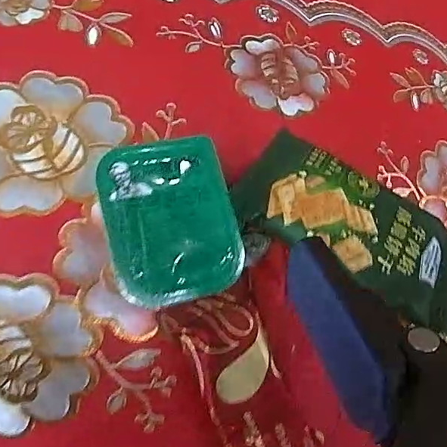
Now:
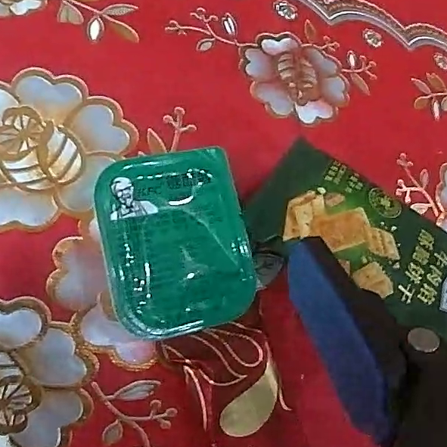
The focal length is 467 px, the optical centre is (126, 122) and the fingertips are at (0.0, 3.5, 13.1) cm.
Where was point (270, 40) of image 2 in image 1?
[253, 41]
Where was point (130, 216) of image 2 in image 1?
[127, 196]
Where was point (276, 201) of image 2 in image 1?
[261, 184]
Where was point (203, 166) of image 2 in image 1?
[192, 152]
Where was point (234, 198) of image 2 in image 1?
[222, 181]
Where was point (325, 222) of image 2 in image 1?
[306, 200]
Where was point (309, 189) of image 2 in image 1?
[291, 172]
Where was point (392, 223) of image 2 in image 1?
[371, 202]
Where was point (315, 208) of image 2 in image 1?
[296, 188]
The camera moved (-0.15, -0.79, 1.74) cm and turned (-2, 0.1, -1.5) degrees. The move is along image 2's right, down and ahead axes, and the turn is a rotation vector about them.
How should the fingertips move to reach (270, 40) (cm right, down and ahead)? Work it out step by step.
Same point in image 1: (253, 41)
Lens distortion: small
Corrected for the turn = (253, 41) rotated by (2, -0.1, 1.5) degrees = (255, 28)
Parallax in x = 255 - 270 = -15 px
Pixels from centre = 255 - 126 = 129 px
Depth = (focal length * move right - pixels from centre * move ahead) / parallax = (467 * (-0.15) - 129 * 1.74) / (-15) = (-70.05 - 224.46) / (-15) = -294.51 / (-15) = 19.6 cm
Right of the camera: about 6.3 cm
Down from the camera: about -3.6 cm
Offset = (right, down, depth) - fingertips = (6.3, -3.6, 19.6) - (0.0, 3.5, 13.1) = (6.3, -7.1, 6.5) cm
Between the fingers? no
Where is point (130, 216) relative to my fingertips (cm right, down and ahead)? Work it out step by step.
Same point in image 1: (127, 196)
Lens distortion: small
Corrected for the turn = (127, 196) rotated by (2, -0.1, 1.5) degrees = (124, 179)
Parallax in y = 179 - 216 = -37 px
Pixels from centre = 179 - 122 = 57 px
Depth = (focal length * move down - pixels from centre * move ahead) / parallax = (467 * (-0.79) - 57 * 1.74) / (-37) = (-368.93 - 99.18) / (-37) = -468.11 / (-37) = 12.7 cm
Right of the camera = (x - centre x) * depth / focal length = (130 - 126) * 12.7 / 467 = 0.1 cm
Down from the camera = (y - centre y) * depth / focal length = (216 - 122) * 12.7 / 467 = 2.6 cm
Offset = (right, down, depth) - fingertips = (0.1, 2.6, 12.7) - (0.0, 3.5, 13.1) = (0.1, -0.9, -0.4) cm
Between the fingers? yes
